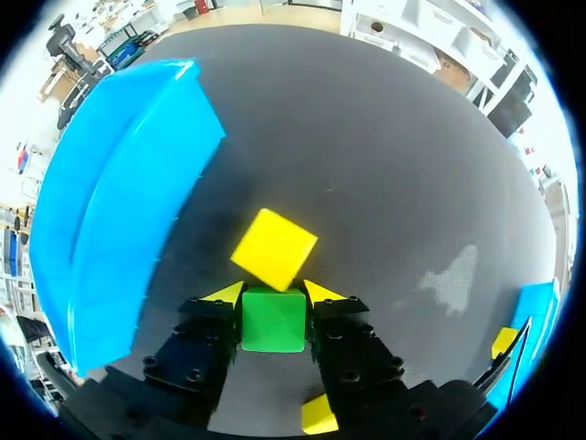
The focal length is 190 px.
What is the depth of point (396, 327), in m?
0.093
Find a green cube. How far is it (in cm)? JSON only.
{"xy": [273, 320], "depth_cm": 8.6}
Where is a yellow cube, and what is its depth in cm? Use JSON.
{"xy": [275, 248], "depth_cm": 8.5}
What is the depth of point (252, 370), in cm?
9.6
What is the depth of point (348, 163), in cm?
12.1
